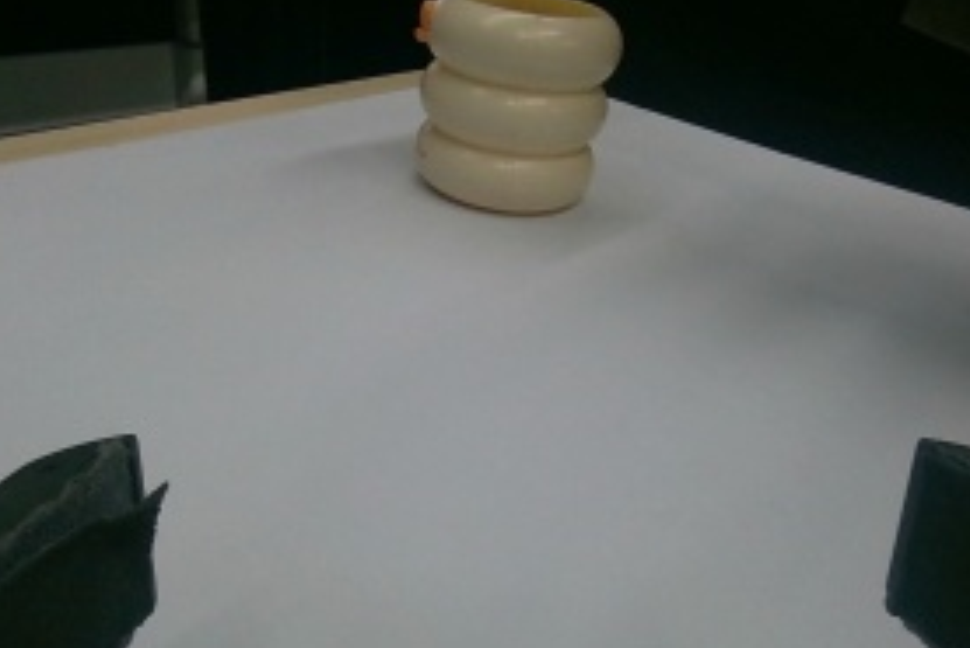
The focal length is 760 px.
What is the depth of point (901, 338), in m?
0.354
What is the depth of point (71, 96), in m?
1.627
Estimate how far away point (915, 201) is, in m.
0.512
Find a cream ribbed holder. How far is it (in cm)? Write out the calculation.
Pixel: (527, 47)
Opposite edges: (425, 103), (604, 103)
Size in pixels = 604 − 425 = 179 px
True size ≈ 9.2 cm
Distance = focal length × true size / size in pixels = 760 × 9.2 / 179 = 39.1 cm
